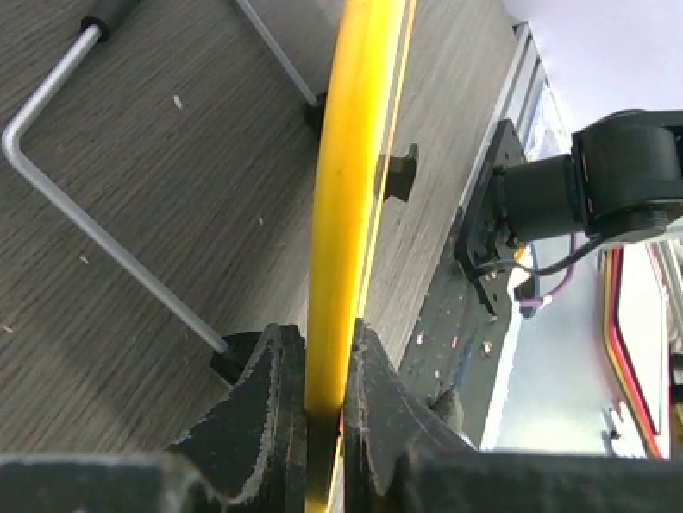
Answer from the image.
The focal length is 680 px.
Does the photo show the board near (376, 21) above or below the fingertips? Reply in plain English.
In the photo, the board near (376, 21) is above the fingertips.

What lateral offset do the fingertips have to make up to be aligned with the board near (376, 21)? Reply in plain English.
Measured left/right from the fingertips, the board near (376, 21) sits 0.3 inches right.

